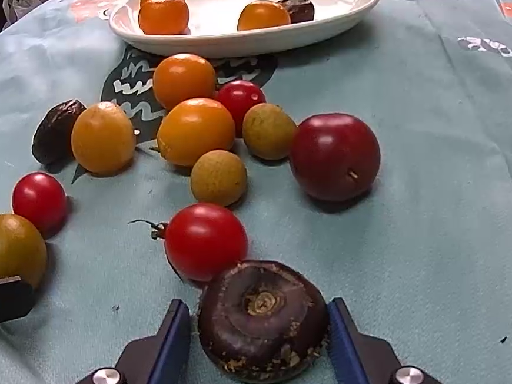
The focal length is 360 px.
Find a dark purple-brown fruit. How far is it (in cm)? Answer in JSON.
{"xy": [264, 330], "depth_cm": 10.5}
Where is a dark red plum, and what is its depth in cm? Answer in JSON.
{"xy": [336, 156], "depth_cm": 14.1}
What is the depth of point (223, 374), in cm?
11.5
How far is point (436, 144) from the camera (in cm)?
17.7
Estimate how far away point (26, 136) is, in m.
0.231
